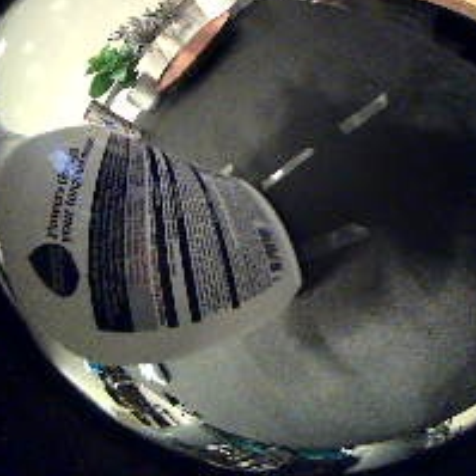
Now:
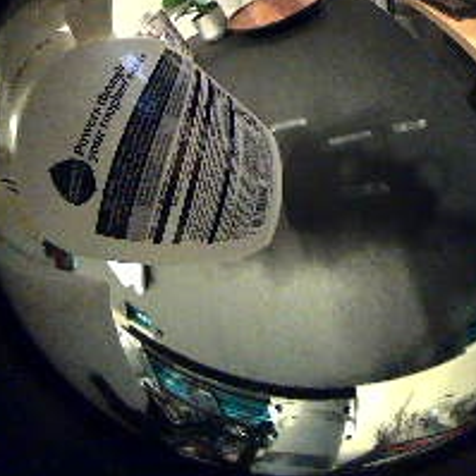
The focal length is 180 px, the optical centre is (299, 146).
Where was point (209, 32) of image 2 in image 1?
[146, 102]
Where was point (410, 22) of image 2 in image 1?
[338, 0]
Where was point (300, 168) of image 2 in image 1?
hidden
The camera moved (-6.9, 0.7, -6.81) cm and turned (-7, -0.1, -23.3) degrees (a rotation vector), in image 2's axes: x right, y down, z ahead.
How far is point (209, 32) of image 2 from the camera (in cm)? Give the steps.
Same point in image 1: (146, 102)
Lens distortion: too large to triangulate
Estimated depth ≈ 41.6 cm
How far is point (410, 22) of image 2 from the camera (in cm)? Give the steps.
Same point in image 1: (338, 0)
Lens distortion: too large to triangulate
Estimated depth ≈ 58.7 cm
